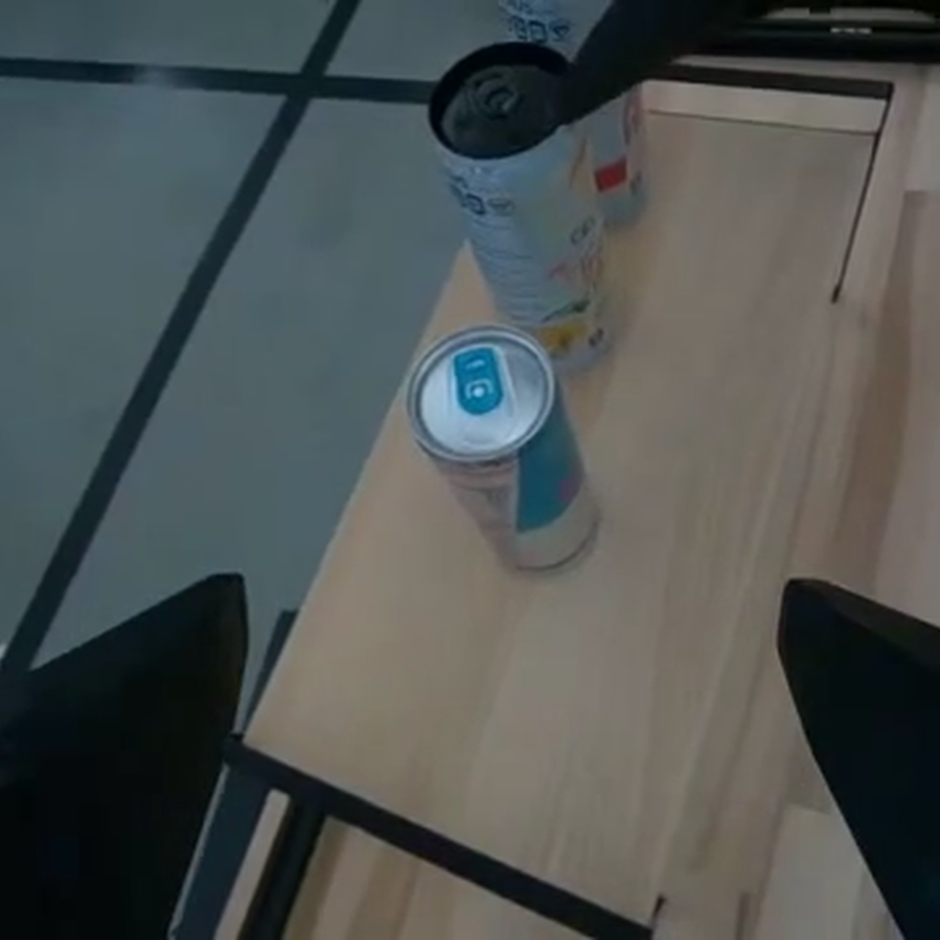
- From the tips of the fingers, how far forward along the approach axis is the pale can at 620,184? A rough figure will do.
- Approx. 355mm.
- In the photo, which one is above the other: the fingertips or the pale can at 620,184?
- The pale can at 620,184 appears above the fingertips in the photo.
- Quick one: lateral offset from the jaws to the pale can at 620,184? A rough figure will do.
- About 69mm right.
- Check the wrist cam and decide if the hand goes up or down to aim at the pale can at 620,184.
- In the picture, up.
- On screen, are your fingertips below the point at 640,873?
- No.
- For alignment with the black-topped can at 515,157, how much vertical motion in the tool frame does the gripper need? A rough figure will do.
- Offset is 60mm up.
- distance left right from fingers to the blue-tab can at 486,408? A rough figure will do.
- Looks like 2mm left.
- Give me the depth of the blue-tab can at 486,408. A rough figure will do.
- About 281mm.
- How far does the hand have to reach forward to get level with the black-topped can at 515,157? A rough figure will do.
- Around 218mm to go.
